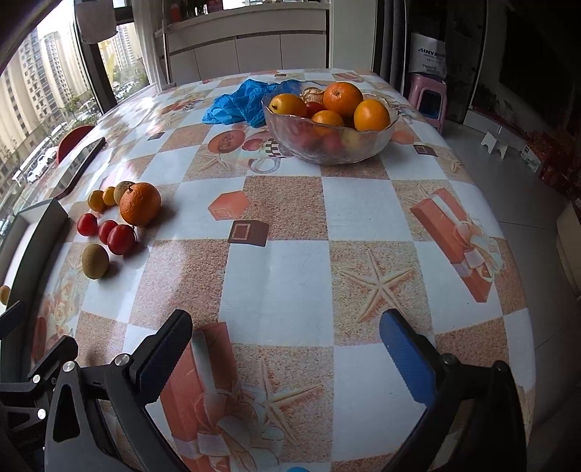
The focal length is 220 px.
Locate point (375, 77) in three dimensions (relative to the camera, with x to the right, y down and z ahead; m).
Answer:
(0.215, -0.406, 0.391)

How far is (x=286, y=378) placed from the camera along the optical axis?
0.10 m

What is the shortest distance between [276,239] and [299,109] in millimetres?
126

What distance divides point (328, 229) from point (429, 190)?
0.11 metres

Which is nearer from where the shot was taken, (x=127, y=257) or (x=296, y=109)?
(x=127, y=257)

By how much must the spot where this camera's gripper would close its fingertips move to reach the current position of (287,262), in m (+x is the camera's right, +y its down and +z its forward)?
(0.000, -0.026, 0.013)

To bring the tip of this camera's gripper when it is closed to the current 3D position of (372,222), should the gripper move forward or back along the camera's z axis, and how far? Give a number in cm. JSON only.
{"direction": "forward", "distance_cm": 2.8}

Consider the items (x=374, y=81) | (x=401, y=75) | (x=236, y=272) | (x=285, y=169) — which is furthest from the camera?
(x=401, y=75)

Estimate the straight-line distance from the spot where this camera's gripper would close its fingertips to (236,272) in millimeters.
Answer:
39

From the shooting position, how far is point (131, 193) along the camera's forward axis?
14.6 cm

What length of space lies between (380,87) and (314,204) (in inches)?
14.87

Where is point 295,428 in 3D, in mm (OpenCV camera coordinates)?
(5, 94, 87)

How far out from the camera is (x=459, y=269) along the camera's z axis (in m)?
0.13

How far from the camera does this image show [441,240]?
0.14 metres

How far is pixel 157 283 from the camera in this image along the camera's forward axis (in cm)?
13.6

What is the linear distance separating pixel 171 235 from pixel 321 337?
13.0cm

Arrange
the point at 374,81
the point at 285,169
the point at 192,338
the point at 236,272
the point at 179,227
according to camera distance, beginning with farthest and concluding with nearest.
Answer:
1. the point at 374,81
2. the point at 285,169
3. the point at 179,227
4. the point at 236,272
5. the point at 192,338

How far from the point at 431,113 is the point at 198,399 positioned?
1.89 metres

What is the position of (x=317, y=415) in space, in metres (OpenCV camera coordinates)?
(0.016, 0.087, 0.091)

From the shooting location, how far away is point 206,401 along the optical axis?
95 millimetres

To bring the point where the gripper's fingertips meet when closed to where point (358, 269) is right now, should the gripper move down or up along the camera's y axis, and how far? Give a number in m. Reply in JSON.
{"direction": "up", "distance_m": 0.022}

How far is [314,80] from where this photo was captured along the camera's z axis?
0.37 m

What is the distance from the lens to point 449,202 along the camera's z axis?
164 mm

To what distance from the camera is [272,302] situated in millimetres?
127

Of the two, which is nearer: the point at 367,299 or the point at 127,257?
the point at 367,299

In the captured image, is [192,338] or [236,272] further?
[236,272]

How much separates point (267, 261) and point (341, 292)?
50 mm
